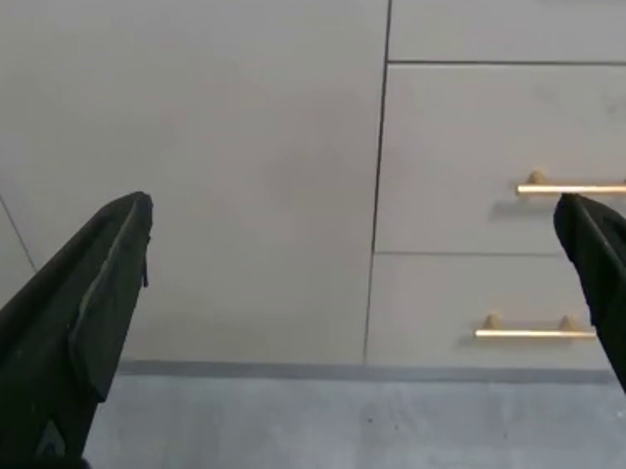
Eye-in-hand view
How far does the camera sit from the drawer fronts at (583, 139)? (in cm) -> Approximately 47.6 cm.
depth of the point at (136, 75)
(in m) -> 0.454 m, roughly.
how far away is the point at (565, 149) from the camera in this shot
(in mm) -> About 482 mm from the camera.
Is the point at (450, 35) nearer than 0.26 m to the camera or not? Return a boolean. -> False
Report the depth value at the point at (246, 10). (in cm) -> Somewhere near 41.4 cm.
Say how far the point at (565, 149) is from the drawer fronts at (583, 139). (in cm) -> The distance is about 1.7 cm.
